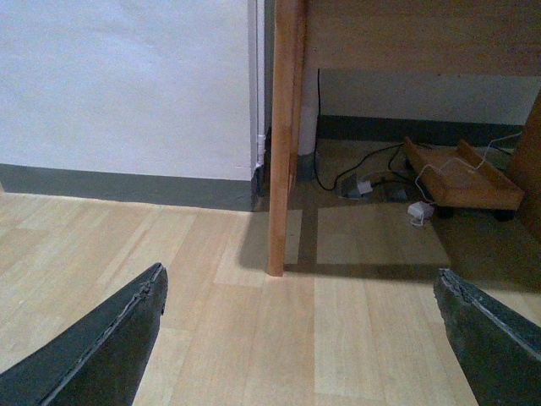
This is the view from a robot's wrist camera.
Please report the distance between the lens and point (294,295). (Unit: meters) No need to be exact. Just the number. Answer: 0.78
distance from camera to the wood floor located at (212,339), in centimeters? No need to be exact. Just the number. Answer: 68
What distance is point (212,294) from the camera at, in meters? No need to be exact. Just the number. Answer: 0.78
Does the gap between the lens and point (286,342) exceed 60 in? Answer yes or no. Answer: no
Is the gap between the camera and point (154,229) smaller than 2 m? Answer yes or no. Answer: yes
